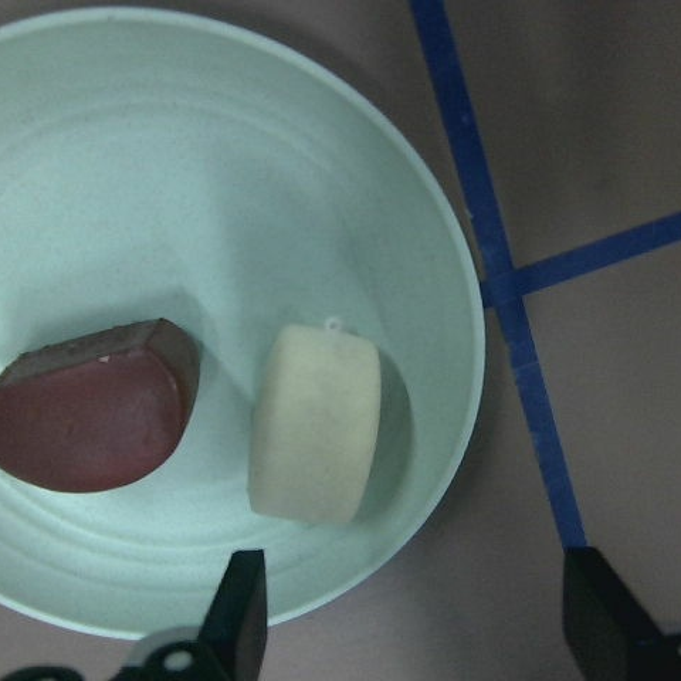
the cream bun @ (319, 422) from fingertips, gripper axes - 26 mm left, then 27 mm up, then 52 mm forward
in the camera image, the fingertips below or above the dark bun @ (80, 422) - below
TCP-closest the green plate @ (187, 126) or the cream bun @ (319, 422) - the cream bun
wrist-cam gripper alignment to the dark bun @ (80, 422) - 92 mm left, then 33 mm up
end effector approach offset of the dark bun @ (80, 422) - 28 mm
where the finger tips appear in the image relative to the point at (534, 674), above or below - above
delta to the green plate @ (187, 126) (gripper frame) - 64 mm left, then 118 mm up, then 48 mm forward
